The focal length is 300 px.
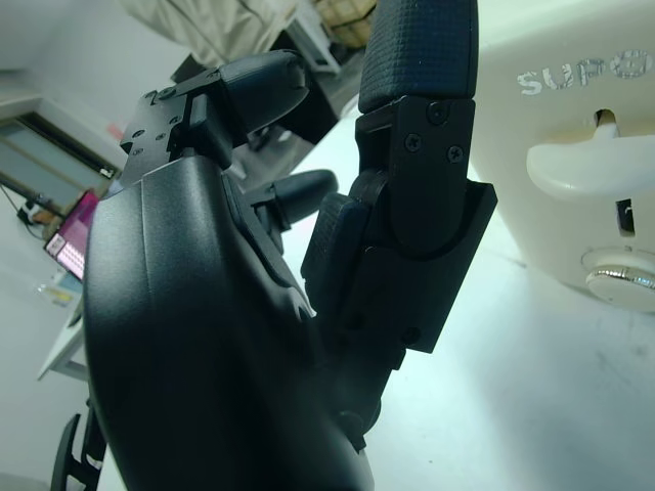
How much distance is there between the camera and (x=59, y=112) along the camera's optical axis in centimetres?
242.4

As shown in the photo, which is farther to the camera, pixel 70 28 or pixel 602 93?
pixel 70 28

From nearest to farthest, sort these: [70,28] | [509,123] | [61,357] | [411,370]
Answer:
1. [509,123]
2. [411,370]
3. [61,357]
4. [70,28]

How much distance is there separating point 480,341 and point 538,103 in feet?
0.44

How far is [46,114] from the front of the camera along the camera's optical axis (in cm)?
243.3

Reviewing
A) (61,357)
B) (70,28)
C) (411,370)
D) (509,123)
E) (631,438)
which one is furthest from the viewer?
(70,28)

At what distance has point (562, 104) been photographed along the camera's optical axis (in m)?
0.07

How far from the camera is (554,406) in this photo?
0.432 feet

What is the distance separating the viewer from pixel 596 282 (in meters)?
0.11

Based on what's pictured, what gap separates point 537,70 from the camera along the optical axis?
0.07m

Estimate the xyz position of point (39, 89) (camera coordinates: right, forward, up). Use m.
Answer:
(-2.203, 2.331, 1.163)

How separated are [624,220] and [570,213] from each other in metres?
0.01

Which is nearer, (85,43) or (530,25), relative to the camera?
(530,25)

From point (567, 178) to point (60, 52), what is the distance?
128.36 inches

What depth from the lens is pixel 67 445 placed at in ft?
1.65

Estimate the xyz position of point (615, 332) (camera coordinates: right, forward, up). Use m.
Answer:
(0.130, 0.131, -0.042)

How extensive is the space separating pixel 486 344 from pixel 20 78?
3.41m

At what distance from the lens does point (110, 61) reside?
2.29m

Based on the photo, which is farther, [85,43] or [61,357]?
[85,43]

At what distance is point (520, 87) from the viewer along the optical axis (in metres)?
0.07

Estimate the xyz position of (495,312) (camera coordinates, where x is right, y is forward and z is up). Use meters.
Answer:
(0.099, 0.170, -0.042)

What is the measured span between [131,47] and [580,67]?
116.73 inches

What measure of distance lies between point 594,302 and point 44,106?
3.43m
